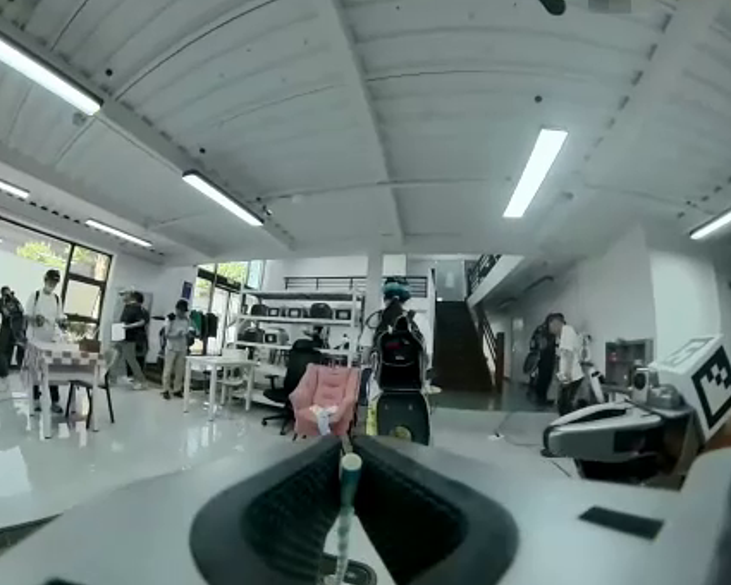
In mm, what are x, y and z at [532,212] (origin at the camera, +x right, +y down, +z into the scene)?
(2204, -1074, 3094)

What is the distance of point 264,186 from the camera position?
2.927 metres

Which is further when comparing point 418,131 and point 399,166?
point 399,166

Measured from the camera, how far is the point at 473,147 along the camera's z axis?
85.48 inches

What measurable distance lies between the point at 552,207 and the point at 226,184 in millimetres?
4061

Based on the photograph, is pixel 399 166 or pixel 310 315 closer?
pixel 399 166

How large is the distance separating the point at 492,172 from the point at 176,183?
3659mm

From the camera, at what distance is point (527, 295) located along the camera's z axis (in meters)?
5.257

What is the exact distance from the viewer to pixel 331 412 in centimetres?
234.2

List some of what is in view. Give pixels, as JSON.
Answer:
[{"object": "pale straw", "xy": [343, 518]}]

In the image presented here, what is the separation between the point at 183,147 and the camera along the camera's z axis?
6.955 ft

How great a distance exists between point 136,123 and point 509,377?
6579mm

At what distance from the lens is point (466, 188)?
2805 millimetres

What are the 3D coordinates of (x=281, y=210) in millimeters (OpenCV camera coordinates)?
(-1184, -1177, 3514)

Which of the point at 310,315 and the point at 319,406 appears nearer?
the point at 319,406

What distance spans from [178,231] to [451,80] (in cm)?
467.6

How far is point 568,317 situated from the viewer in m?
4.191

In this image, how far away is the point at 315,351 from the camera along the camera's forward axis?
3.452 metres
